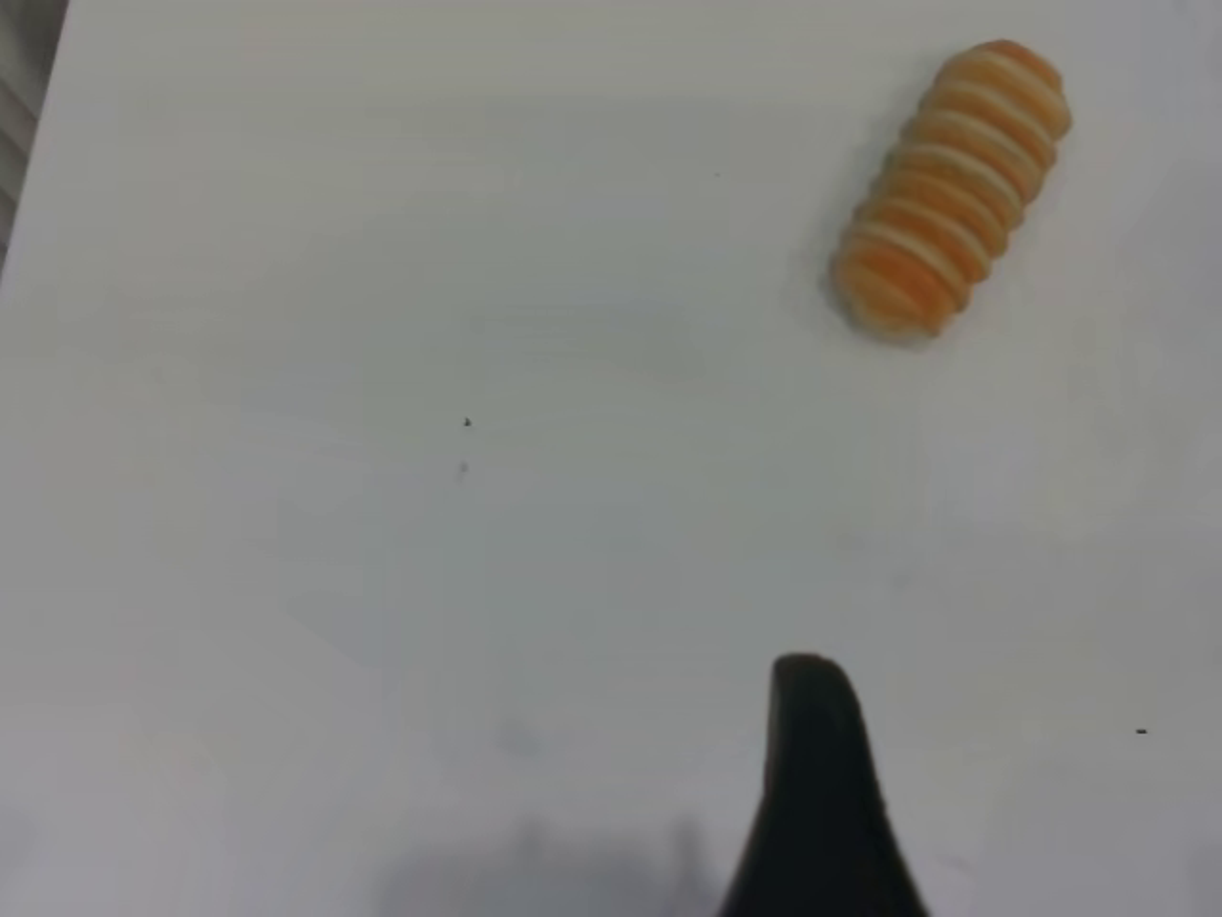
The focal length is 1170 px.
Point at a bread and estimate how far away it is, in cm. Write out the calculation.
Position in the image: (949, 191)
Endpoints: (869, 331), (1035, 52)
Apparent size = √((1035 - 869)² + (331 - 52)²) = 325 px
Physical size ≈ 14.3 cm
Distance = focal length × physical size / apparent size = 1170 × 14.3 / 325 = 51.5 cm
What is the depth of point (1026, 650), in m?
0.470
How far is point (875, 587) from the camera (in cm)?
47.8
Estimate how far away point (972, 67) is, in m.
0.513
